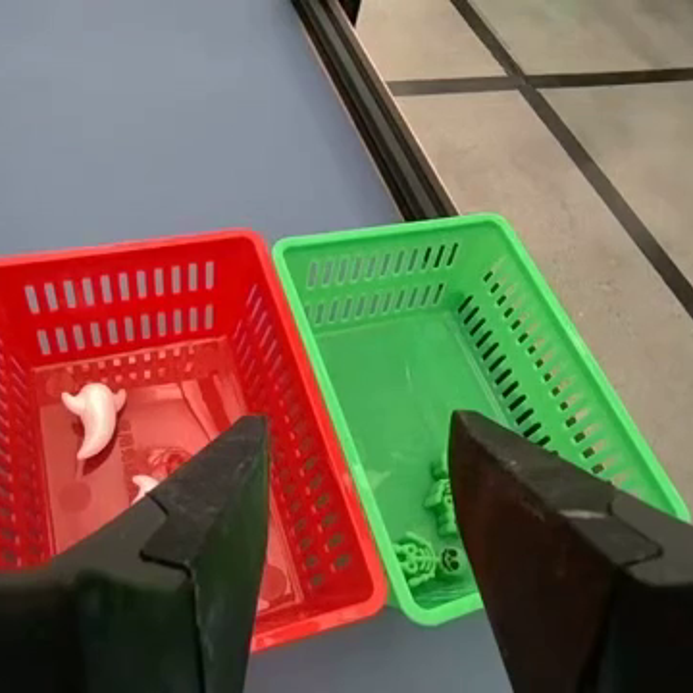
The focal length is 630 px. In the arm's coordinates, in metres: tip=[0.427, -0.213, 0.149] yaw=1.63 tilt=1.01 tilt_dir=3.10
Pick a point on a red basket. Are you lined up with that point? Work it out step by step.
Red basket: at (147, 412)
Going straight down, the gripper lands at: (255, 638)
Offset right in the image ≈ -0.050 m
Offset up in the image ≈ 0.085 m
Image right, in the arm's axes = (cos(yaw), sin(yaw)) = (cos(1.63), sin(1.63)) = (-0.059, 0.998)
Image up, in the arm's axes = (-sin(yaw), cos(yaw)) = (-0.998, -0.059)
Move = offset right · image right + offset up · image up = -0.050 · (-0.059, 0.998) + 0.085 · (-0.998, -0.059) = (-0.082, -0.055) m
New position = tip + move = (0.427, -0.213) + (-0.082, -0.055) = (0.345, -0.268) m
Distance to move = √((-0.082)² + (-0.055)²) = 0.099 m
Lined up (within 0.02 m)? 0.099 ≥ 0.02, so no
